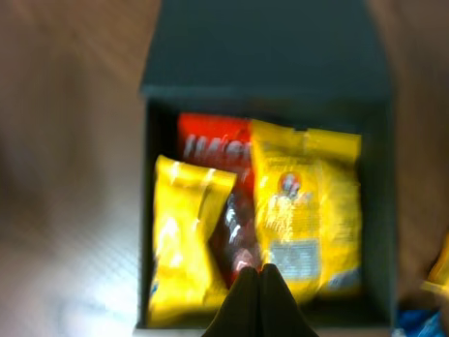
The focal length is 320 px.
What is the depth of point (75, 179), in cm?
31.3
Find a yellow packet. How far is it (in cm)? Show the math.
Location: (193, 188)
Edge pixels: (188, 311), (196, 167)
Span in the image = sqrt((196 - 188)**2 + (311 - 167)**2) = 144 px
Physical span ~ 11.4 cm
Distance from the camera = focal length * physical span / span in the image = 320 * 11.4 / 144 = 25.3 cm
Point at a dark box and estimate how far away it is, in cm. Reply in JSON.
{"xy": [276, 61], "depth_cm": 25.8}
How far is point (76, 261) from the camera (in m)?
0.309
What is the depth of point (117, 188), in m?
0.314
